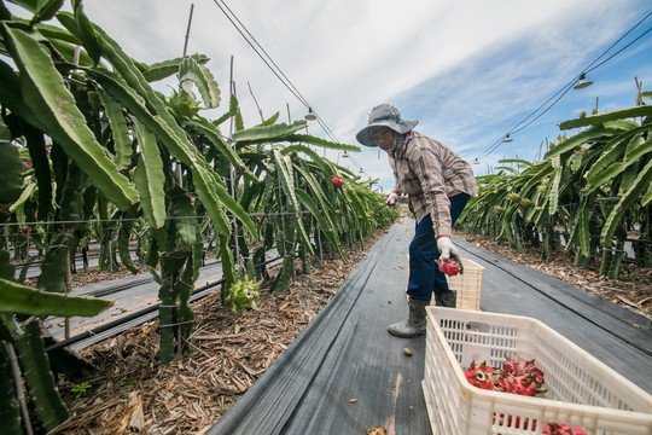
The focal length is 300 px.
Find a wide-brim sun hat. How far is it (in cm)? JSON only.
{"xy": [384, 121], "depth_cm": 168.2}
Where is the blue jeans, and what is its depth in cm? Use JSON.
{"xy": [429, 254], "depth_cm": 169.7}
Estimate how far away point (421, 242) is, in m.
1.708
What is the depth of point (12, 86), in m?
0.839
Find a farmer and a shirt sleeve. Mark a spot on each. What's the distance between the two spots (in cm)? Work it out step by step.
Farmer: at (426, 203), depth ~ 158.3 cm
Shirt sleeve: at (432, 185), depth ~ 152.2 cm
Gap in the image plane ~ 8.8 cm
Depth gap = 158.3 - 152.2 = 6.1 cm
Distance = sqrt(gap in the image plane**2 + depth gap**2) = sqrt(8.8**2 + 6.1**2) = 10.7 cm
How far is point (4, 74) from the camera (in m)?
0.835
